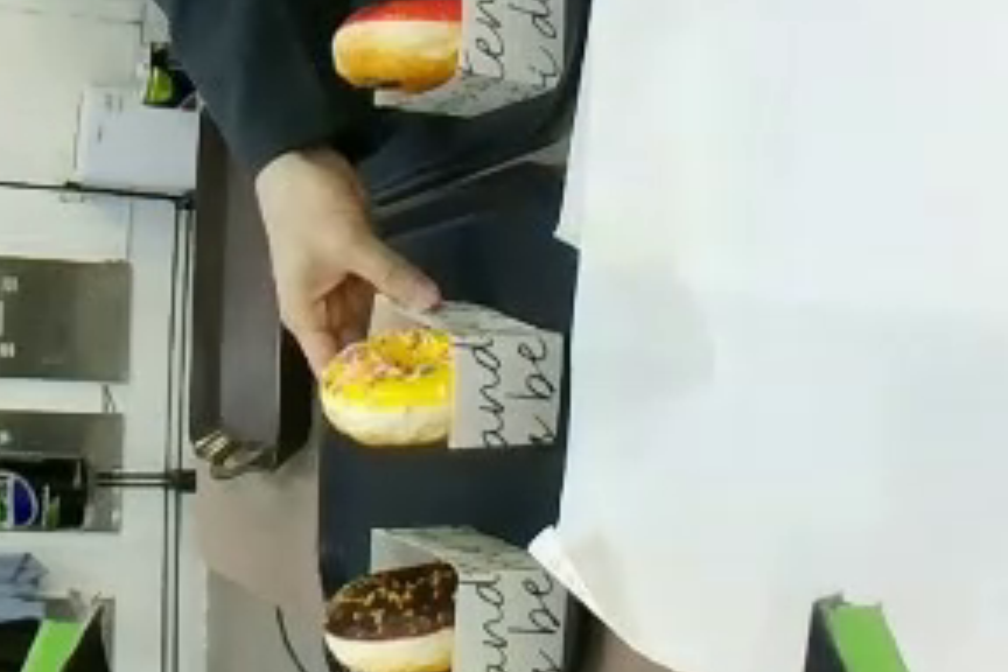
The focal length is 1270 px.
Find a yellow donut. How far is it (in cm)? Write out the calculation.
Location: (386, 393)
Endpoints: (388, 334), (388, 446)
Size in pixels = 446 − 334 = 112 px
True size ≈ 5.2 cm
Distance = focal length × true size ÷ size in pixels = 1270 × 5.2 ÷ 112 = 59.0 cm
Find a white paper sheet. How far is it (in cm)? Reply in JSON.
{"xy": [967, 211], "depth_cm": 34.6}
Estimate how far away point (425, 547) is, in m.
0.59
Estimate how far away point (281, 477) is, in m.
0.93
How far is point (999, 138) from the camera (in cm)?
33.7
